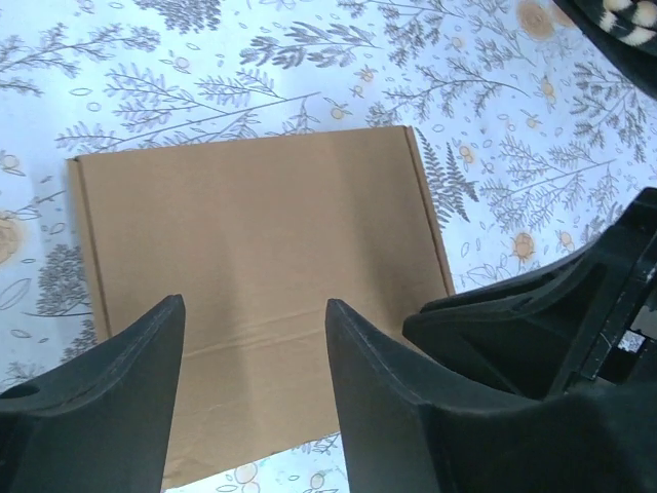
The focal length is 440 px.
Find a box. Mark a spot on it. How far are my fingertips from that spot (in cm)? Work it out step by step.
Where the fingertips would meet: pixel (257, 307), depth ≈ 14.9 cm
Box: pixel (272, 225), depth ≈ 23.7 cm
Ahead = object depth − fingertip depth = 23.7 − 14.9 = 8.8 cm
Right of the fingertips ≈ 0.7 cm
Down from the fingertips ≈ -3.2 cm
Total distance = √(ahead² + right² + down²) = √(8.8² + 0.7² + (-3.2)²) = 9.4 cm
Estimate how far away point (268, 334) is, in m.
0.225
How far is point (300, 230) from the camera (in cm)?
24.1
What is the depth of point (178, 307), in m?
0.137
